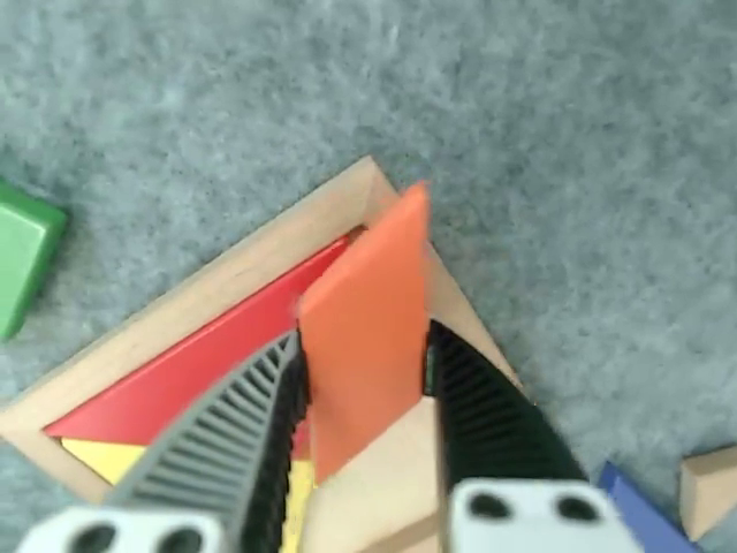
Question: Compute the depth of the spot at pixel (485, 460) in camera coordinates. Answer in a sentence.
Answer: I'd estimate 8.2 centimeters.

Question: How far off is the spot at pixel (309, 27) from the spot at pixel (293, 198)? Answer in a sentence.
Answer: I get 3.8 centimeters.

Question: Does the gap between the lens and the spot at pixel (432, 104) exceed 7 centimeters?
Answer: Yes

Question: For this photo, is the spot at pixel (309, 27) or the spot at pixel (654, 189) closer to the camera? Answer in a sentence.
Answer: The spot at pixel (309, 27) is the nearer one.

Question: What's the distance to the spot at pixel (477, 388) from the camera position? Tell me briefly.
Answer: Close to 9.8 centimeters.

Question: How far is the spot at pixel (595, 236) from where the picture was taken? Answer in a sentence.
Answer: It's about 14.1 centimeters away.

Question: Looking at this photo, what's the depth of the spot at pixel (293, 198)? Tell me briefly.
Answer: Depth: 12.6 centimeters.

Question: Please compute the straight-line distance between the spot at pixel (432, 104) and the spot at pixel (477, 388). Answer in a sentence.
Answer: It's about 6.8 centimeters.

